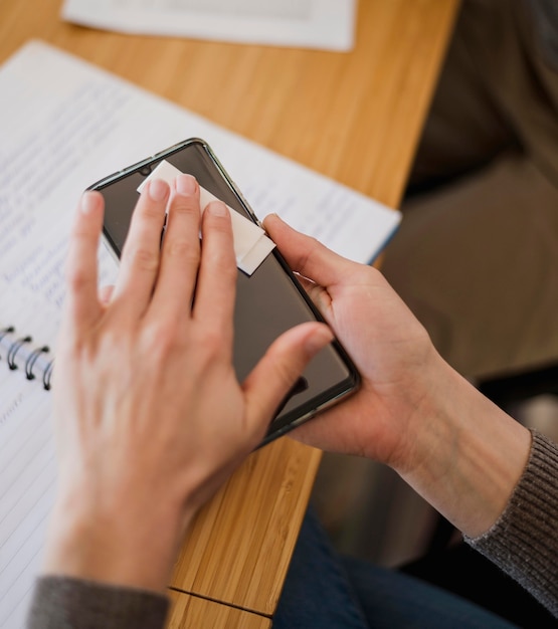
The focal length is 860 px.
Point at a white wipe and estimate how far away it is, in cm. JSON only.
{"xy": [241, 225], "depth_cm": 42.1}
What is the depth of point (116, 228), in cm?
41.9
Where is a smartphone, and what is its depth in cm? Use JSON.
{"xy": [254, 291], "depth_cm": 41.7}
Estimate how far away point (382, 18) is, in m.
0.58
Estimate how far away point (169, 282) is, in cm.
37.9
